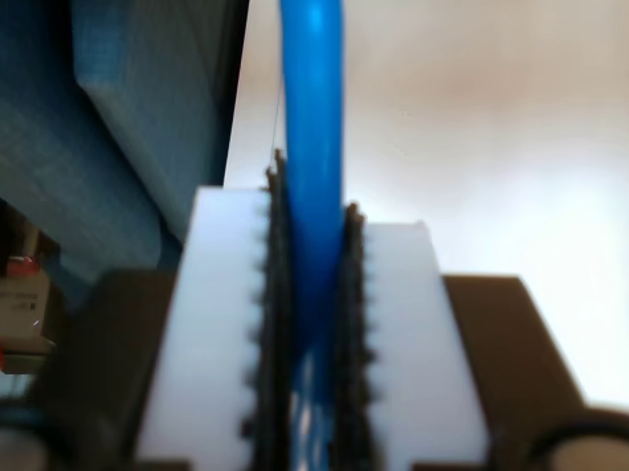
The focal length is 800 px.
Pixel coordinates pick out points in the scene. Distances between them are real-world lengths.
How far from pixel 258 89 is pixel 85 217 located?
2.259 feet

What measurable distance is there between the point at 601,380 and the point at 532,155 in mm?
512

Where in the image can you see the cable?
[309,60]

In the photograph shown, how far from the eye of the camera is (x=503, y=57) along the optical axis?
1.893m

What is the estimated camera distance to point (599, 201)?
5.718 feet

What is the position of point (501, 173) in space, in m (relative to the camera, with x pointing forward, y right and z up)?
(1.794, 0.417, 0.138)

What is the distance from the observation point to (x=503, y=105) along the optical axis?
6.071ft

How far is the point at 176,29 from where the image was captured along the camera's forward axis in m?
1.418

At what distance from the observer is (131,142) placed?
129.4 cm

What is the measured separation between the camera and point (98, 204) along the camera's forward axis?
52.75 inches

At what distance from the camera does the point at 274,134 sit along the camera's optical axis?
1.850 m

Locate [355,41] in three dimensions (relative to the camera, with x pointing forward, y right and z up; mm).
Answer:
(1956, 99, 470)

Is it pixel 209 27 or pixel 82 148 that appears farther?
pixel 209 27

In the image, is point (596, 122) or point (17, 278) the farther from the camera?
point (17, 278)

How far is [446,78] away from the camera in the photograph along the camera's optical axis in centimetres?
189.2

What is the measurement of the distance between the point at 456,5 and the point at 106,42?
1081 millimetres

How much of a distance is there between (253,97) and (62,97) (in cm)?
79.4

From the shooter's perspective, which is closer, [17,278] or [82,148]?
[82,148]
